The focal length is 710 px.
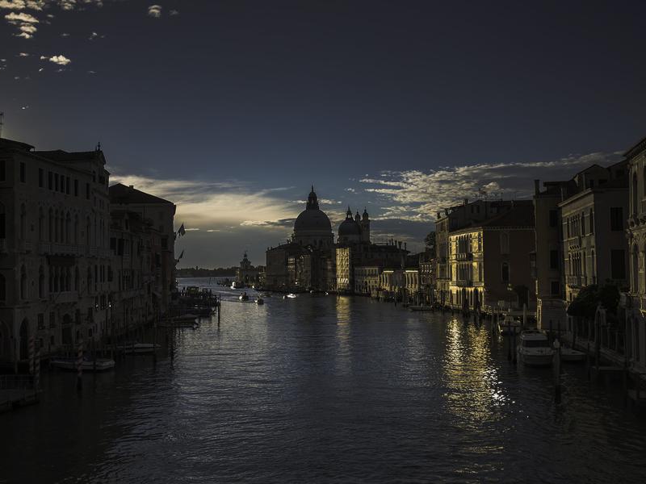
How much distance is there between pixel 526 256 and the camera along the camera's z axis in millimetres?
65872

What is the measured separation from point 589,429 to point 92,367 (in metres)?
22.3

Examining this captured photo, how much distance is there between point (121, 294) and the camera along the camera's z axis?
49064 millimetres

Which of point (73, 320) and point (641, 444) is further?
point (73, 320)

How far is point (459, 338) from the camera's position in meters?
50.4

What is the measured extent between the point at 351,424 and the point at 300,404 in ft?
12.7

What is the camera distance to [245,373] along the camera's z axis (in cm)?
3448

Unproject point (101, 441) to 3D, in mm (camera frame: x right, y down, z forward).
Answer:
(-6604, 5955, 21022)

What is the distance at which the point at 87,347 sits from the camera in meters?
39.5

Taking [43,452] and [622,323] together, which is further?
[622,323]

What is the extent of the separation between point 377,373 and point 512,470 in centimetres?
1625

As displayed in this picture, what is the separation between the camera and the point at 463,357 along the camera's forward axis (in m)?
39.5

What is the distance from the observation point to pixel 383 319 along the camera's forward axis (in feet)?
243

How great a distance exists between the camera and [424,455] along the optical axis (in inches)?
776

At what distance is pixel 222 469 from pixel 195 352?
2515cm

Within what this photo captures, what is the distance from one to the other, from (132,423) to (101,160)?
22.5 metres

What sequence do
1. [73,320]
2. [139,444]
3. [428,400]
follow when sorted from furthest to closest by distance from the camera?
[73,320] → [428,400] → [139,444]

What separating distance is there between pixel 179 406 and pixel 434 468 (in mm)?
11103

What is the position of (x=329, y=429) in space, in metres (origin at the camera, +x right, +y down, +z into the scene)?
(0.19, 5.98, 22.60)

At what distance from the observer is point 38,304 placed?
33.5m

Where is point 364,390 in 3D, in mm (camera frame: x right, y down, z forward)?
(1736, 6192, 29656)

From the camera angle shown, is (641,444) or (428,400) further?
(428,400)

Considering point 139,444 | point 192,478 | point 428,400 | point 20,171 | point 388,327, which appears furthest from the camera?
point 388,327
